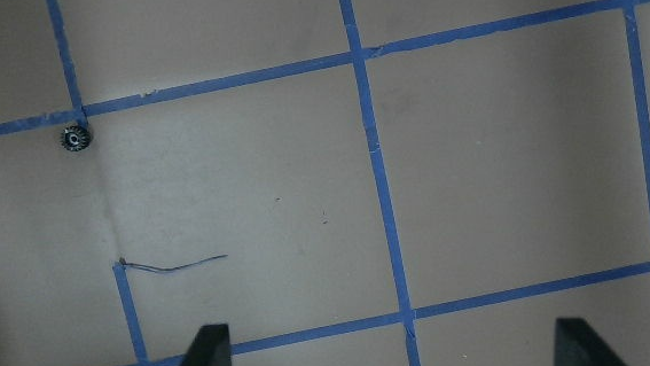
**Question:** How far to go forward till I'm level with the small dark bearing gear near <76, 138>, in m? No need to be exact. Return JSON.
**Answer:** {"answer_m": 0.30}

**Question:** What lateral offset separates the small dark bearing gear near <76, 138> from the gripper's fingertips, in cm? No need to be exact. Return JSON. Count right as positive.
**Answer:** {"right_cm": -25}

